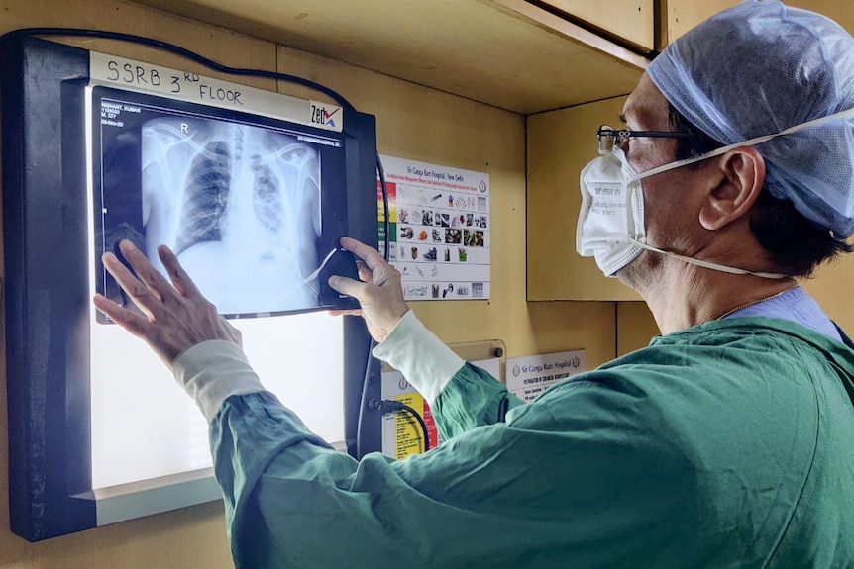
the n95 respirator mask at (625, 212) size along longest axis - 22.2 cm.
measured depth of the n95 respirator mask at (625, 212) - 107.9 cm.
